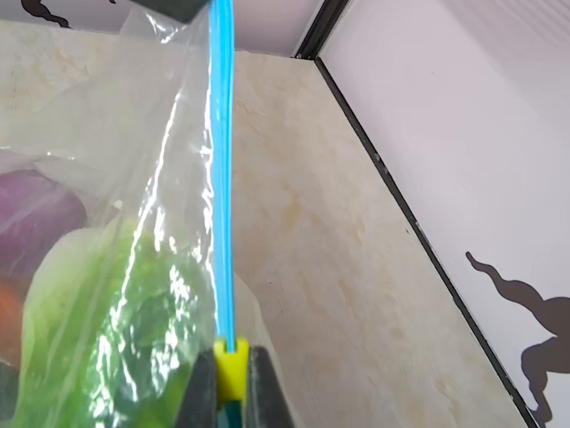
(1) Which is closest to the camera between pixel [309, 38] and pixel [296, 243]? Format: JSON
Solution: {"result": "pixel [296, 243]"}
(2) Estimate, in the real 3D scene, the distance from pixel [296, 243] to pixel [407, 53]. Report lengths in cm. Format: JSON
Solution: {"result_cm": 36.0}
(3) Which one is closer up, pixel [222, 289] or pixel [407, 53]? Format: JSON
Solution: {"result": "pixel [222, 289]"}
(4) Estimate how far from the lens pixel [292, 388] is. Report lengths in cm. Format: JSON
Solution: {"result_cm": 39.6}
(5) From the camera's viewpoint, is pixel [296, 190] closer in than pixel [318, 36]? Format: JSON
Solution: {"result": true}
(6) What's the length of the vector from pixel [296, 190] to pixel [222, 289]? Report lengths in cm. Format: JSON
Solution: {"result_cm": 44.3}
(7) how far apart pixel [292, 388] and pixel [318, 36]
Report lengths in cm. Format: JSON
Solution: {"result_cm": 60.4}
